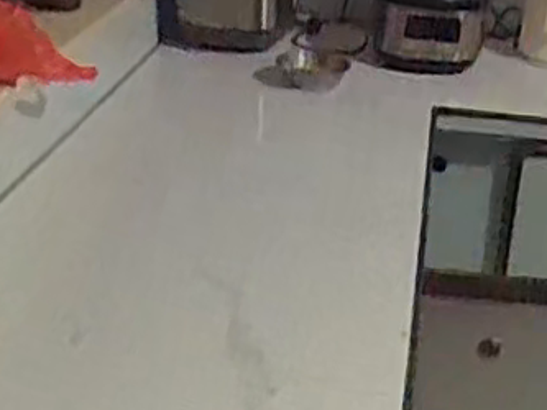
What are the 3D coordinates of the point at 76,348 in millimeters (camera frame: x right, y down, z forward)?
(-223, 166, 1217)

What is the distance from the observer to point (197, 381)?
1197 millimetres

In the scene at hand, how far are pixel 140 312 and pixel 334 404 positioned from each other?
258 mm

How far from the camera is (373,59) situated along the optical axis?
7.170 feet

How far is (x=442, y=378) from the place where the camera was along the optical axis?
1.605 m

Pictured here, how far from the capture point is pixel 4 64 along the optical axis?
1.451 metres

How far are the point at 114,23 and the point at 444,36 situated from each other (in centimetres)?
78.0

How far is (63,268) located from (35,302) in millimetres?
101

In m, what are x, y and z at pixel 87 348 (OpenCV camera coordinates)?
(-0.211, 0.167, 1.219)

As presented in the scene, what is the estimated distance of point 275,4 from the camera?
243.6cm

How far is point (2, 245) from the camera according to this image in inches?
51.93

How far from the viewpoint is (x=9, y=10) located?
1.432 metres

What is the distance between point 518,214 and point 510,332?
0.583m

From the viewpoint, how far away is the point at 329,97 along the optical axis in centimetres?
218.1

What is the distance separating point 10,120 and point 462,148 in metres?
0.952

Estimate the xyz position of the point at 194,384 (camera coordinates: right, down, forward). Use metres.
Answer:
(-0.089, 0.208, 1.193)

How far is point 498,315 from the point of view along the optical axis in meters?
1.535

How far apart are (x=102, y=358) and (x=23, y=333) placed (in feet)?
0.295
